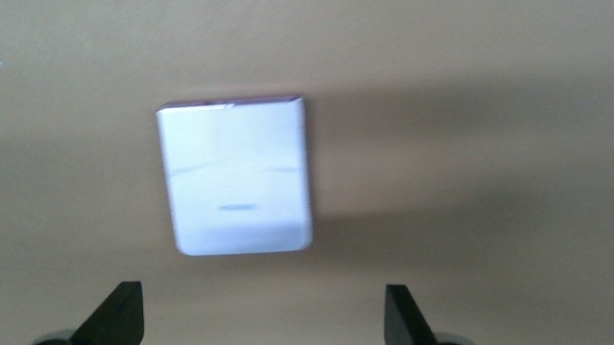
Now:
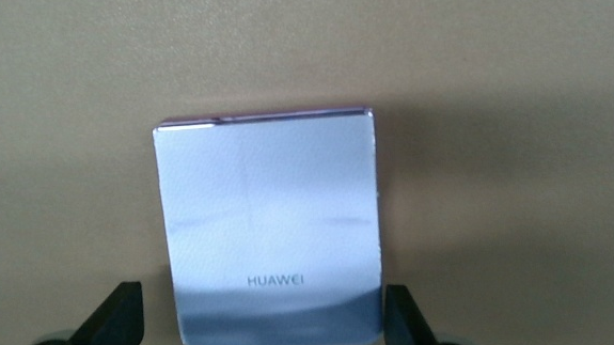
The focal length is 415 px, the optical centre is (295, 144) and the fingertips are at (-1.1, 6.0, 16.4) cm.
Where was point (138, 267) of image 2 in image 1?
[147, 200]
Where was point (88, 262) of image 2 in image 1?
[113, 198]
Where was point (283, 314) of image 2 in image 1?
[244, 229]
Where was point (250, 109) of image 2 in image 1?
[224, 95]
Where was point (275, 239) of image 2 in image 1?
[237, 181]
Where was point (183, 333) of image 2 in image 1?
[179, 242]
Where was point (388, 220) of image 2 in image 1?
[315, 169]
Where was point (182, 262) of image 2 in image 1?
[177, 195]
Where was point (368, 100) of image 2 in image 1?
[303, 90]
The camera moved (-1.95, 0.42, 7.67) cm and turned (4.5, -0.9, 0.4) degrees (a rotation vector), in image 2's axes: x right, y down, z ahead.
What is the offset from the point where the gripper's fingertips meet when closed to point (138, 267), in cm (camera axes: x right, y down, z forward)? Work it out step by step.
In image 1: (147, 200)
Lens distortion: small
Without the rotation = (147, 200) rotated by (-4.5, 0.9, -0.4) degrees = (153, 234)
Disparity in y = 234 - 267 = -33 px
Pixels from centre = 234 - 144 = 90 px
Depth = (focal length * move down - pixels from centre * move ahead) / disparity = (415 * 0.42 - 90 * 7.67) / (-33) = (174.3 - 690.3) / (-33) = -516 / (-33) = 15.6 cm
Right of the camera = (x - centre x) * depth / focal length = (138 - 295) * 15.6 / 415 = -5.9 cm
Down from the camera = (y - centre y) * depth / focal length = (267 - 144) * 15.6 / 415 = 4.6 cm
From the fingertips = (right, down, depth) - fingertips = (-5.9, 4.6, 15.6) - (-1.1, 6.0, 16.4) = (-4.8, -1.4, -0.8) cm
If I closed now, would that point be between the fingertips? maybe
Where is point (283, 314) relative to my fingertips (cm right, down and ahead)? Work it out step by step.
In image 1: (244, 229)
Lens distortion: small
Without the rotation = (244, 229) rotated by (-4.5, 0.9, -0.4) degrees = (250, 264)
Disparity in y = 264 - 314 = -50 px
Pixels from centre = 264 - 144 = 120 px
Depth = (focal length * move down - pixels from centre * move ahead) / disparity = (415 * 0.42 - 120 * 7.67) / (-50) = (174.3 - 920.4) / (-50) = -746.1 / (-50) = 14.9 cm
Right of the camera = (x - centre x) * depth / focal length = (283 - 295) * 14.9 / 415 = -0.4 cm
Down from the camera = (y - centre y) * depth / focal length = (314 - 144) * 14.9 / 415 = 6.1 cm
From the fingertips = (right, down, depth) - fingertips = (-0.4, 6.1, 14.9) - (-1.1, 6.0, 16.4) = (0.7, 0.1, -1.5) cm
If I closed now, would that point be between the fingertips? yes
